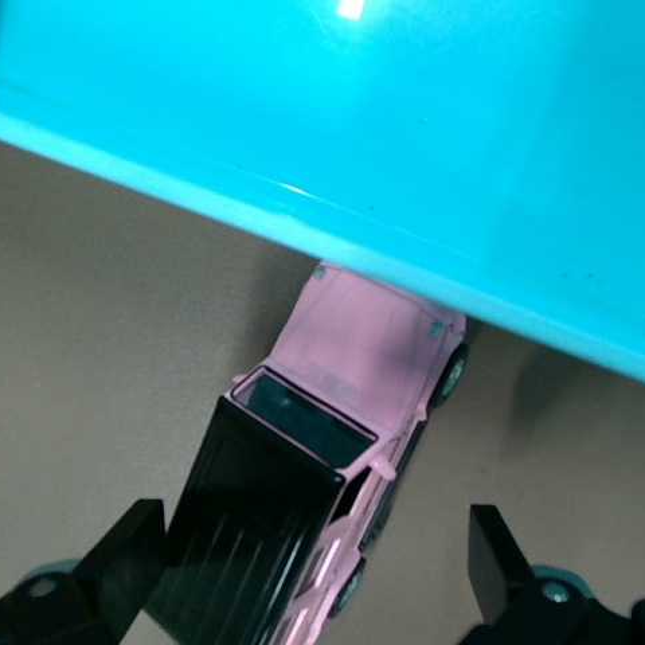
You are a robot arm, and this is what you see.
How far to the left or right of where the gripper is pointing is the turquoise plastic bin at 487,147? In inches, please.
Roughly 2.1 in to the right for the turquoise plastic bin at 487,147.
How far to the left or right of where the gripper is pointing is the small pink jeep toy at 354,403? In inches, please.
Roughly 0.4 in to the right for the small pink jeep toy at 354,403.
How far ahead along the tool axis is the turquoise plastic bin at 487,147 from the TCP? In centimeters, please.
I'd say 2.1 cm.
